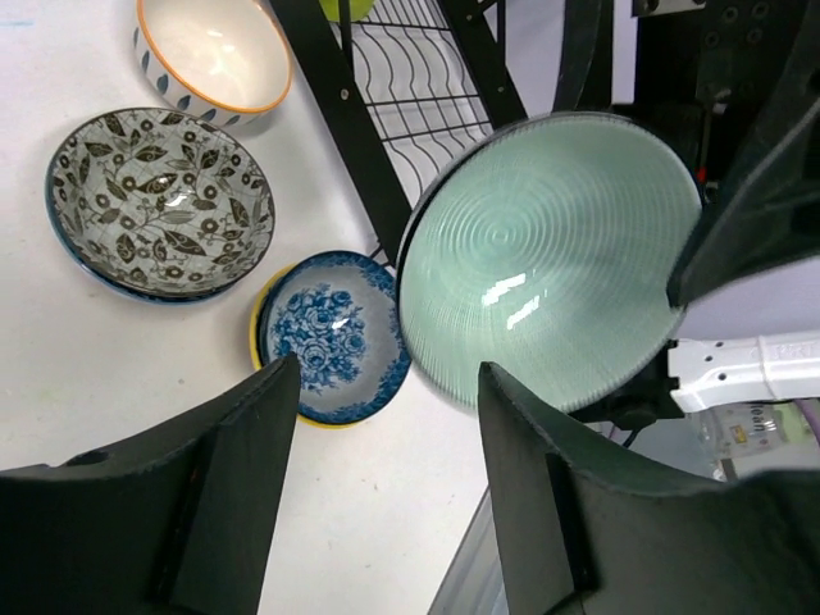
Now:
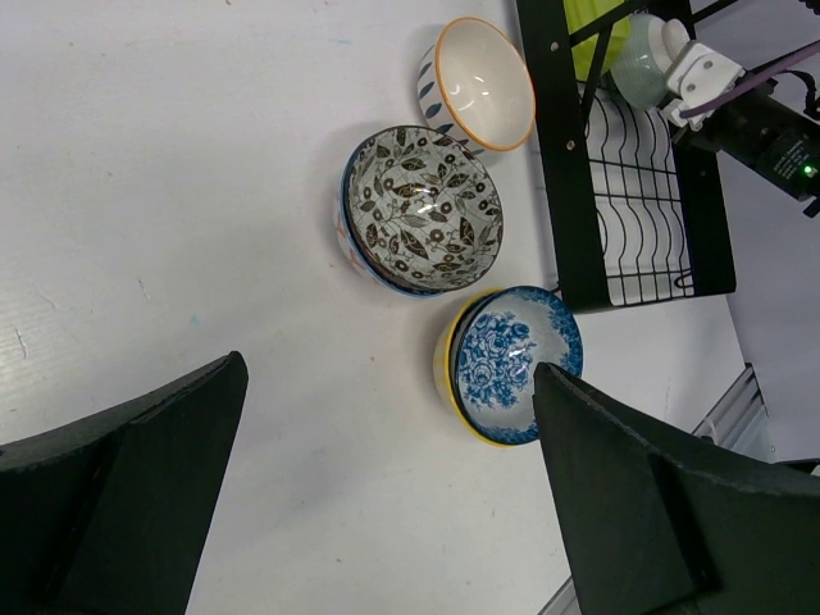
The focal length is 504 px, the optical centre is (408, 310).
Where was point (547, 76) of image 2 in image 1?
[297, 17]
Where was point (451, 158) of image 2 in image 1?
[191, 135]
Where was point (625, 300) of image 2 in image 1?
hidden
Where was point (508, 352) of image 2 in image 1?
[336, 325]
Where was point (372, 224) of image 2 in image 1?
[123, 235]
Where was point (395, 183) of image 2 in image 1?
[138, 181]
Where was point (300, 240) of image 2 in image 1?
[37, 278]
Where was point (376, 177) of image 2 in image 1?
[107, 180]
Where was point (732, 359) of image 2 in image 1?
hidden
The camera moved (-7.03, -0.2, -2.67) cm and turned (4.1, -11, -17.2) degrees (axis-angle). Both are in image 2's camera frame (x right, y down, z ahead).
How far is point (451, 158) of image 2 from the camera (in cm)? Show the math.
Same point in image 1: (191, 135)
Lens distortion: small
Without the rotation = (191, 135) rotated by (-4.1, 11, 17.2) degrees = (351, 144)
Disparity in x = 351 - 451 = -100 px
Pixels from centre = 351 - 408 = -57 px
Depth = (focal length * move right - pixels from centre * move ahead) / disparity = (504 * (-7.03) - (-57) * (-2.67)) / (-100) = (-3543.12 - 152.19) / (-100) = -3695.31 / (-100) = 37.0 cm
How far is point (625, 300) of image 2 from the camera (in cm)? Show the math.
Same point in image 1: hidden, so can't triangulate
Depth: about 54.2 cm
